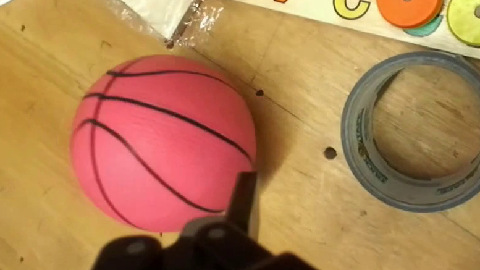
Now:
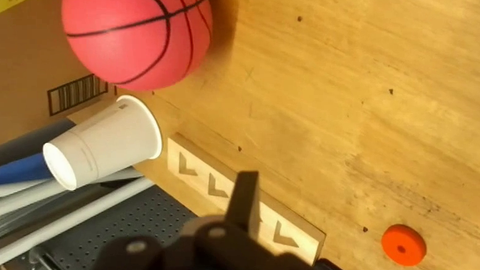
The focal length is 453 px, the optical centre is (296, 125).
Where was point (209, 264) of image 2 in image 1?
on the gripper
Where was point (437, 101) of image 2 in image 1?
hidden
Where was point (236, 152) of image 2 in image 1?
[17, 262]
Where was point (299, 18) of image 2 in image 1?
hidden
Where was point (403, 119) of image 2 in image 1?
hidden
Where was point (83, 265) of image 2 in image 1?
out of view
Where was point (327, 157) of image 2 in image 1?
out of view
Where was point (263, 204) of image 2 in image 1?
out of view
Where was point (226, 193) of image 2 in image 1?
out of view
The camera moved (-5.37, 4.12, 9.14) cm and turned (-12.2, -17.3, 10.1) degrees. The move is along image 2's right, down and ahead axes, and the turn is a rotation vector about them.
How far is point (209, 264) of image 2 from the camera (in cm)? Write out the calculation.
Same point in image 1: it moves with the camera, so can't triangulate
Depth by eye: about 10.8 cm
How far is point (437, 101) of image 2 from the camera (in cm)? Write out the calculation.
Same point in image 1: hidden, so can't triangulate
Depth by eye: about 32.2 cm
